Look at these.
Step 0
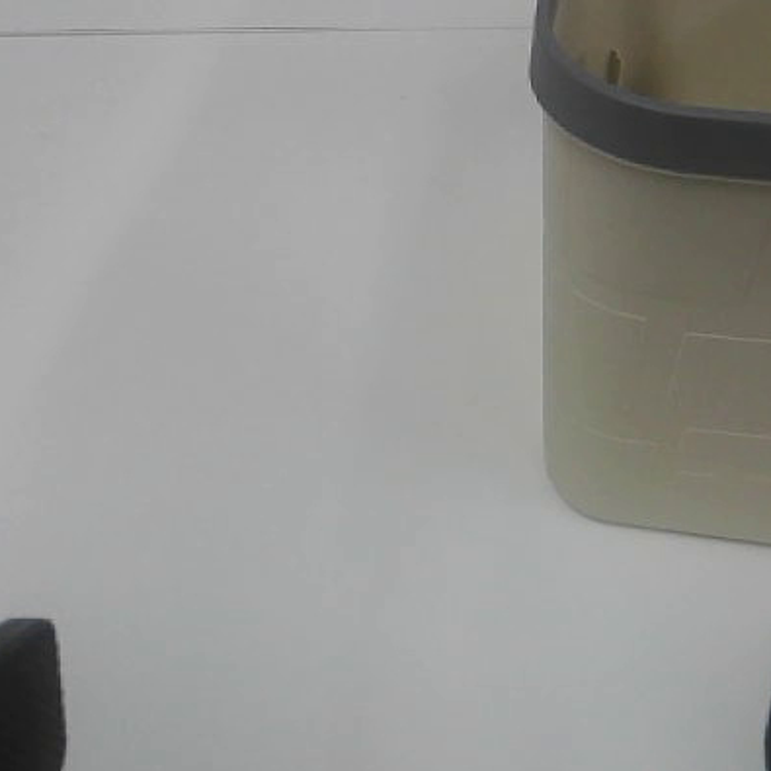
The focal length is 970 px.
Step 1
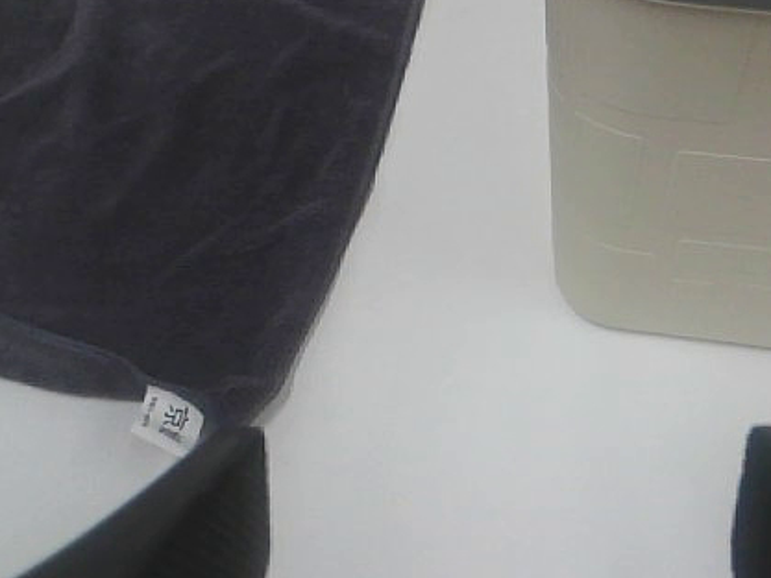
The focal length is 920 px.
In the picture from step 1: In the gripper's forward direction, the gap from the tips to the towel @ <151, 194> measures 34 cm.
